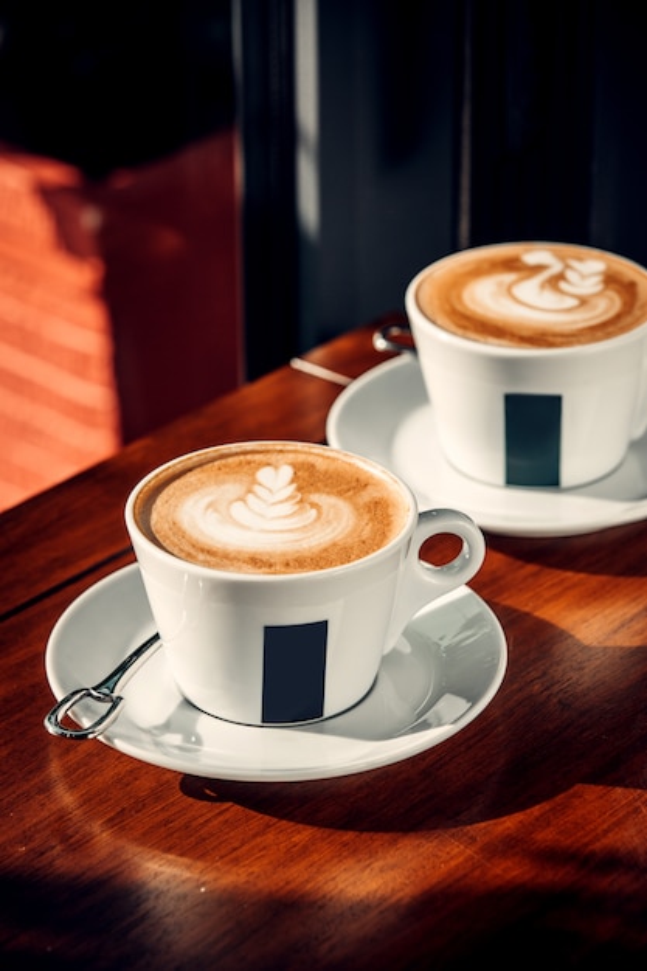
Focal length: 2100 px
### How far from the white saucer near (328,748) is the white coffee cup near (284,573)? Roughly is fine.
Close to 6cm.

### What's the length of the vector from the metal spoon near (101,695) to the cup handle near (430,574)? Roughly is fine.
12cm

### How far from the camera would you say the white saucer near (328,748) is? Roughly is fine.
Its depth is about 69cm.

### Please determine how far apart the point at (427,780) and the point at (217,484) are. Roughly is fine.
About 13cm.

### Depth estimate for the cup handle near (430,574), please. Roughly is fine.
That's 73cm.

### Which is further into the scene, the point at (38,512) or the metal spoon near (101,695)?
The point at (38,512) is further.

### Tell me how far into the scene the white coffee cup near (284,573) sits, measured from the camera. Roughly is fine.
I'd say 68cm.

